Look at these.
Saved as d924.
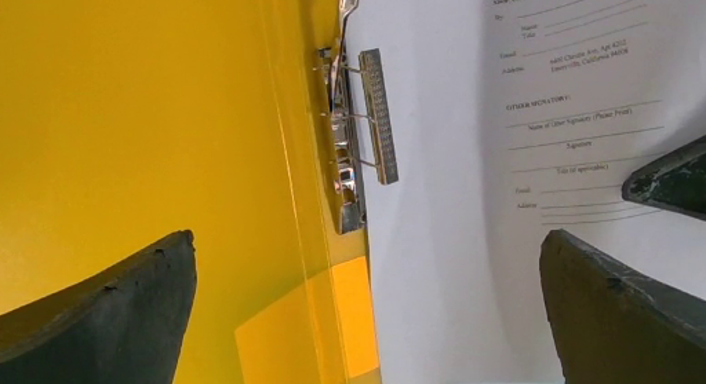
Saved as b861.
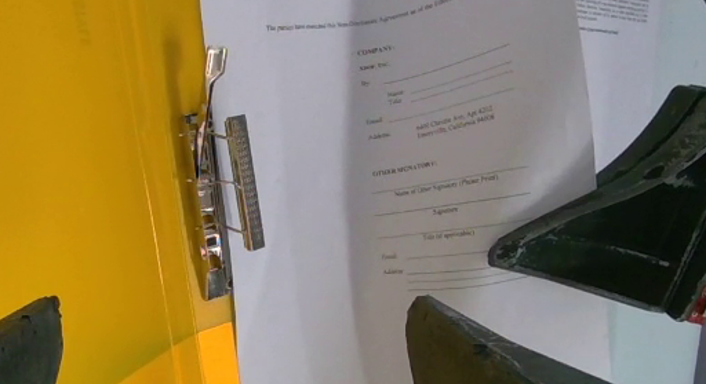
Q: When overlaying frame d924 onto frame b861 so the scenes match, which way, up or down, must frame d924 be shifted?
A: down
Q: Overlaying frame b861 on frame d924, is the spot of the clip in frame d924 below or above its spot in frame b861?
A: above
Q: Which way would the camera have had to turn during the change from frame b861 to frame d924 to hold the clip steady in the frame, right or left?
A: right
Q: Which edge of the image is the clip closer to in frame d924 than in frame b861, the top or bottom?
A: top
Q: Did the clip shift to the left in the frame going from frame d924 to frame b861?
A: yes
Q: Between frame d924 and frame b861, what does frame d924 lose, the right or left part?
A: right
